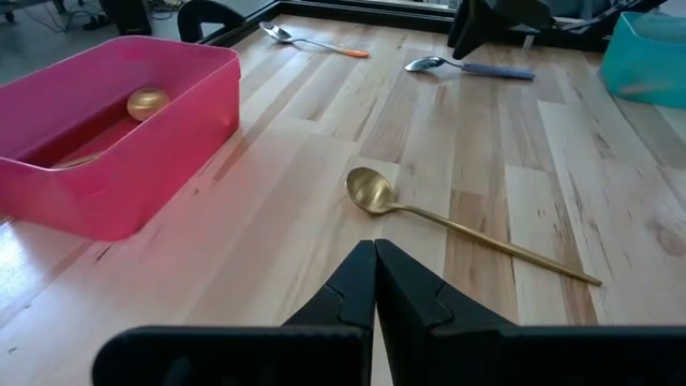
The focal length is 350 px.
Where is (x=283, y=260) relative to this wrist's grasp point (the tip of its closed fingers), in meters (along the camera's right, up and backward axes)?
(-0.049, -0.021, -0.111)

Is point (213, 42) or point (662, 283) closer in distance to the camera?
point (662, 283)

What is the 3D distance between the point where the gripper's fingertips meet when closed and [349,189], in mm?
145

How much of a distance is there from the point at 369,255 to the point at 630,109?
0.447m

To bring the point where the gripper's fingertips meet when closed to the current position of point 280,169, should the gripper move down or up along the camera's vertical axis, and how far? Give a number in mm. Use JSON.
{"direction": "up", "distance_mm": 41}

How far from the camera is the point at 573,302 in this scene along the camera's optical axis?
20.4cm

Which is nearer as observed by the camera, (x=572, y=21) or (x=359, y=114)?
(x=359, y=114)

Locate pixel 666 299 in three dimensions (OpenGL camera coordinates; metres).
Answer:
(0.194, -0.063, -0.208)

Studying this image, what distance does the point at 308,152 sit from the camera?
30.7 centimetres

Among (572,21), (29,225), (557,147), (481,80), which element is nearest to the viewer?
(29,225)

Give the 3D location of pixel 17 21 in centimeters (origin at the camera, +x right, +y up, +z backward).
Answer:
(-287.6, 152.8, -303.0)

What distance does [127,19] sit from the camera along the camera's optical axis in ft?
9.475

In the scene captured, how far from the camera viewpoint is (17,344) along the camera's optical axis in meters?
0.175

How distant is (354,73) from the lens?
1.431 feet

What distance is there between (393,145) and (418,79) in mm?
152

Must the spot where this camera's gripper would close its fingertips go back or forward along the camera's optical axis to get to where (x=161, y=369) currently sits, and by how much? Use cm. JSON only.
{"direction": "back", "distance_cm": 7.5}

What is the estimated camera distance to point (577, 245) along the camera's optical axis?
0.780 feet

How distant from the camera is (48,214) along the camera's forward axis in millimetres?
215

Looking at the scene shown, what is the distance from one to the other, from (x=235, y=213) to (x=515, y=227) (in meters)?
0.201

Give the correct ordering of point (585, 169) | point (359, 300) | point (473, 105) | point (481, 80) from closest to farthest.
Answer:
point (359, 300) → point (585, 169) → point (473, 105) → point (481, 80)

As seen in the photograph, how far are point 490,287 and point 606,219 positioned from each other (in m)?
0.123

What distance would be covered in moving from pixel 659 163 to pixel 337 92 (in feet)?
1.047

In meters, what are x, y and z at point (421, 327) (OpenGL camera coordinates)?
(0.014, -0.024, -0.062)

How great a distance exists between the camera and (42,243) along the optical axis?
8.77 inches

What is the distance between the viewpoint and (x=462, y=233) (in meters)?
0.242

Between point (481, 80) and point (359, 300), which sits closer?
point (359, 300)

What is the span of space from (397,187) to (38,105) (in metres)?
0.286
